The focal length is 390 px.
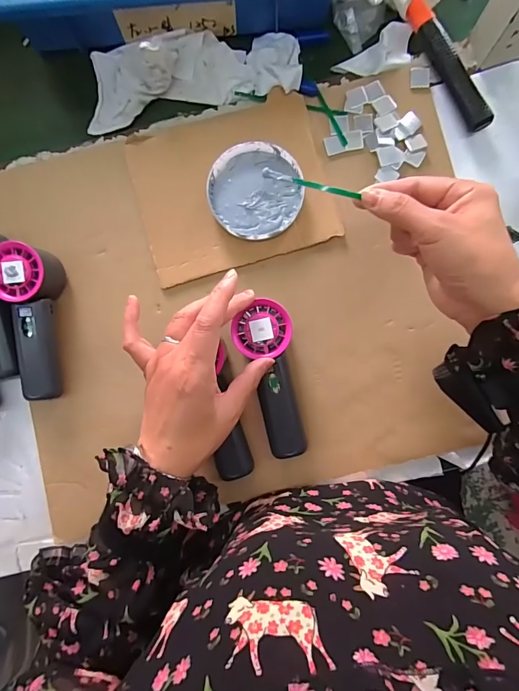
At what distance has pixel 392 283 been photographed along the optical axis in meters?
0.41

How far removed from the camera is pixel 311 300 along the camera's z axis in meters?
0.41

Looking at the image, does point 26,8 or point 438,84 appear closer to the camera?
point 26,8

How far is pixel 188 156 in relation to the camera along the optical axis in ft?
1.39

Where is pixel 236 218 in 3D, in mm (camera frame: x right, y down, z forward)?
(-24, -135, 409)

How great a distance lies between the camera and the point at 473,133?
0.42 metres

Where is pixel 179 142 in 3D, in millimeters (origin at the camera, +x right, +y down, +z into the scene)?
(-88, -224, 425)

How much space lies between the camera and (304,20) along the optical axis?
42.8cm

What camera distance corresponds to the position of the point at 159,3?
397mm

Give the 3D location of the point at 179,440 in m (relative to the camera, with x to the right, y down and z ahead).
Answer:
(-0.063, 0.075, 0.303)

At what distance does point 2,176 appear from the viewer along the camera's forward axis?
1.424 ft

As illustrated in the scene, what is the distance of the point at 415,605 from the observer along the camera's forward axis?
0.656 feet

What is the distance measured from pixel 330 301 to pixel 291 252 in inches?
2.64

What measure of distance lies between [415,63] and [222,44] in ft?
0.71

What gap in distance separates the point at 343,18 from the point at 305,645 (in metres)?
0.56

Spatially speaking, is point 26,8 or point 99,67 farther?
point 99,67

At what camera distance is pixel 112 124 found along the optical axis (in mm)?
436

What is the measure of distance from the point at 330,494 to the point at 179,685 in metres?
0.21

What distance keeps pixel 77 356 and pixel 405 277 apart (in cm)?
36.2

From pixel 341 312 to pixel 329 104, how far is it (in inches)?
9.11
